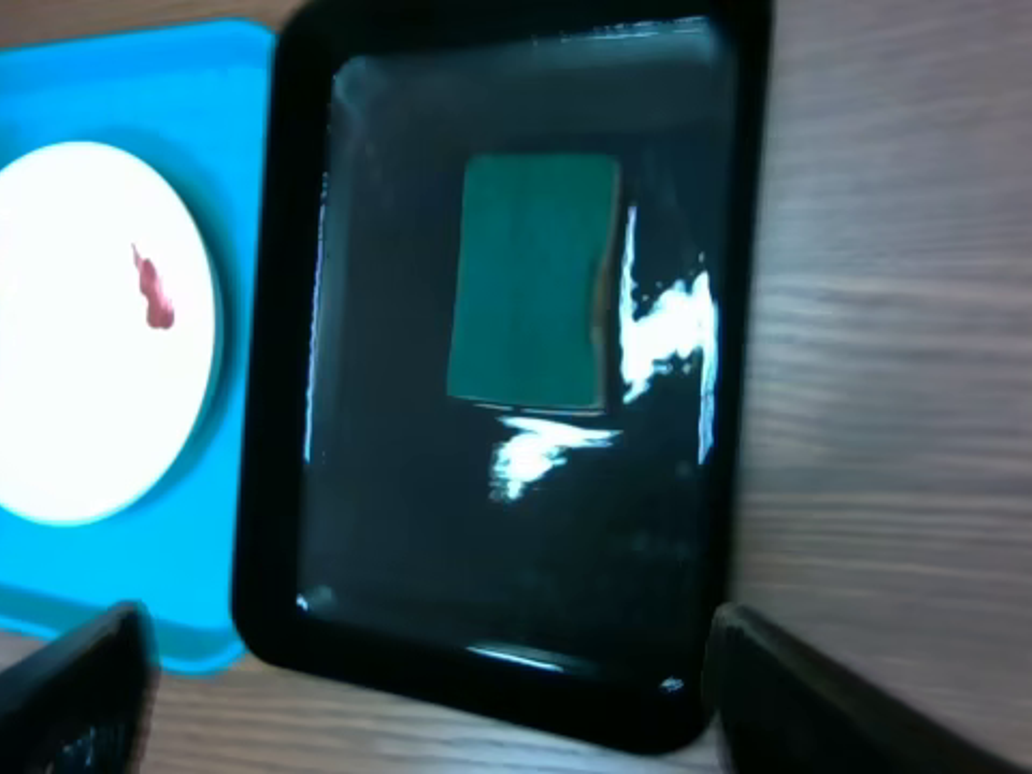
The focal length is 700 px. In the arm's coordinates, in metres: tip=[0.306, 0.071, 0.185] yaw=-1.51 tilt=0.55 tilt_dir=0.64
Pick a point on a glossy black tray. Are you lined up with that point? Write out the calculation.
Glossy black tray: at (484, 545)
Spot straight below the gripper: (586, 485)
Gap right in the picture ~ -0.042 m
Gap up in the picture ~ -0.027 m
Picture right, in the arm's axes = (cos(yaw), sin(yaw)) = (cos(-1.51), sin(-1.51)) = (0.061, -0.998)
Picture up, in the arm's axes = (-sin(yaw), cos(yaw)) = (0.998, 0.061)
Move = gap right * picture right + gap up * picture up = -0.042 * (0.061, -0.998) + (-0.027) * (0.998, 0.061) = (-0.030, 0.040) m
Target = tip + move = (0.306, 0.071) + (-0.030, 0.040) = (0.276, 0.111) m
Length of the move = sqrt((-0.030)**2 + 0.040**2) = 0.050 m
Lined up (within 0.02 m)? 0.050 >= 0.02, so no
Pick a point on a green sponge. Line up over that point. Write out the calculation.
Green sponge: at (542, 201)
Spot straight below the gripper: (586, 485)
Gap right in the picture ~ -0.013 m
Gap up in the picture ~ 0.107 m
Picture right, in the arm's axes = (cos(yaw), sin(yaw)) = (cos(-1.51), sin(-1.51)) = (0.061, -0.998)
Picture up, in the arm's axes = (-sin(yaw), cos(yaw)) = (0.998, 0.061)
Move = gap right * picture right + gap up * picture up = -0.013 * (0.061, -0.998) + 0.107 * (0.998, 0.061) = (0.106, 0.020) m
Target = tip + move = (0.306, 0.071) + (0.106, 0.020) = (0.412, 0.091) m
Length of the move = sqrt(0.106**2 + 0.020**2) = 0.108 m
Lined up already (within 0.02 m)? 0.108 >= 0.02, so no
